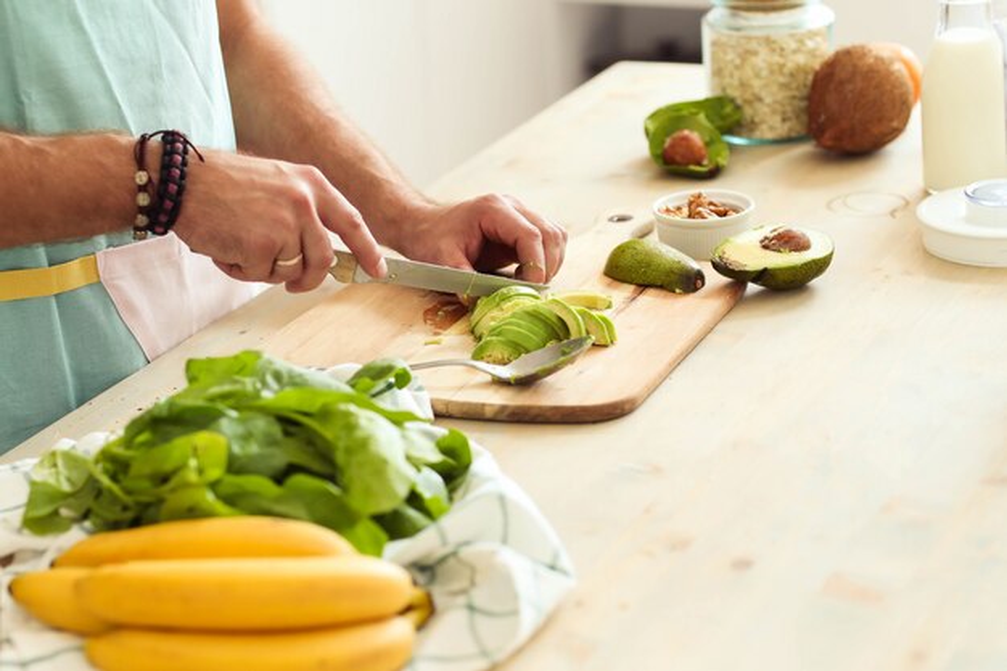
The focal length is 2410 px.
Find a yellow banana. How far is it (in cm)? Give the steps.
Pixel: (245, 594)
Edge pixels: (81, 597), (409, 591)
Size in pixels = sqrt((409 - 81)^2 + (597 - 591)^2) = 328 px
Actual size ≈ 17.4 cm
Depth = focal length * actual size / size in pixels = 2410 * 17.4 / 328 = 127.8 cm
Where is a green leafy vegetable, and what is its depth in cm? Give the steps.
Pixel: (264, 457)
Edge pixels: (32, 470), (467, 444)
Size in pixels = sqrt((467 - 32)^2 + (470 - 444)^2) = 436 px
Actual size ≈ 24.6 cm
Depth = focal length * actual size / size in pixels = 2410 * 24.6 / 436 = 136.0 cm
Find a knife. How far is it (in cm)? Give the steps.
Pixel: (425, 277)
Edge pixels: (332, 267), (546, 288)
Size in pixels = sqrt((546 - 332)^2 + (288 - 267)^2) = 215 px
Actual size ≈ 15.5 cm
Depth = focal length * actual size / size in pixels = 2410 * 15.5 / 215 = 173.7 cm
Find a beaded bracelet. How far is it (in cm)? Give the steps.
Pixel: (168, 185)
Edge pixels: (145, 238), (172, 131)
Size in pixels = sqrt((172 - 145)^2 + (238 - 131)^2) = 110 px
Actual size ≈ 7.5 cm
Depth = focal length * actual size / size in pixels = 2410 * 7.5 / 110 = 164.3 cm
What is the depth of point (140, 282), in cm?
181.4
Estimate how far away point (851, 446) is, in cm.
151.2
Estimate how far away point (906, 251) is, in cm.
182.3
